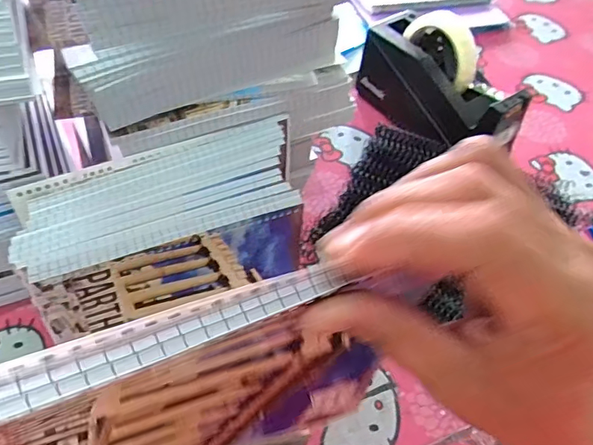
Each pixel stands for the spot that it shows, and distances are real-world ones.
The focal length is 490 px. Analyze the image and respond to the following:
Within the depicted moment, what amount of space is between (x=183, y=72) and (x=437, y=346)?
0.874ft

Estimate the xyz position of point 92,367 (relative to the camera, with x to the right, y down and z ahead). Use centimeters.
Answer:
(-4.7, 3.3, 10.8)

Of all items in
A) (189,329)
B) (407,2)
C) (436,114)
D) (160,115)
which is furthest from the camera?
(407,2)

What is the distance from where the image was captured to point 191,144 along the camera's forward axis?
382mm

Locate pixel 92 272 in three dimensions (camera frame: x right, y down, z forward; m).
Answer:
(-0.136, 0.034, 0.317)

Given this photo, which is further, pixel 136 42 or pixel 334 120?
pixel 334 120

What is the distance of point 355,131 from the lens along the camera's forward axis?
2.050 feet

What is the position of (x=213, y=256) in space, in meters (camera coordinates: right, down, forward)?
(-0.063, 0.026, 0.366)

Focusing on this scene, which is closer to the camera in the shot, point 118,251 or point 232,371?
point 232,371

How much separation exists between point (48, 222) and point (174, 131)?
11.2cm

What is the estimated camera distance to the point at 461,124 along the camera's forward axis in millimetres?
557

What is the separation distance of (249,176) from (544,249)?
0.27 m

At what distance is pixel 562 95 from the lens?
704 mm

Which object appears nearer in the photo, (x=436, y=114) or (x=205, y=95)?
(x=205, y=95)

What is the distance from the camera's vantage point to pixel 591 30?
0.82 m

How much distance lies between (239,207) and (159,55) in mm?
116

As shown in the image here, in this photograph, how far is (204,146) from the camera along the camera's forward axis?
0.38 metres

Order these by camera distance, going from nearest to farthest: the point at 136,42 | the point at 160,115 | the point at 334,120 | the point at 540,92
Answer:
the point at 136,42 < the point at 160,115 < the point at 334,120 < the point at 540,92

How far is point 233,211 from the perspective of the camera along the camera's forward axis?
361mm

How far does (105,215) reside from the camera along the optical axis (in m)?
0.34

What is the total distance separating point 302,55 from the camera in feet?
1.32

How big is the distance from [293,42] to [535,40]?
0.56 m

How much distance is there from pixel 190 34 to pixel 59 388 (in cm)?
27.1
